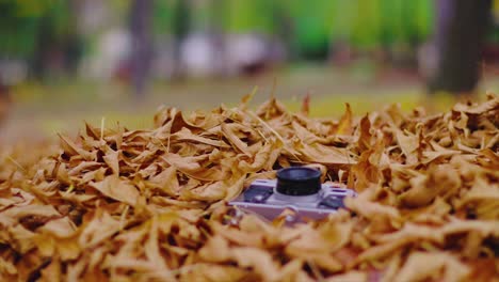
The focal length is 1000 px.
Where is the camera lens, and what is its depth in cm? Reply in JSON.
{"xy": [299, 181], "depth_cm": 107.4}
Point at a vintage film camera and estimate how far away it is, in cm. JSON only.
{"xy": [292, 196], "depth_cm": 107.6}
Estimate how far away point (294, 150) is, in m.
1.241
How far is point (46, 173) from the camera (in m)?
1.208
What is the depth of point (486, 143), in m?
1.257
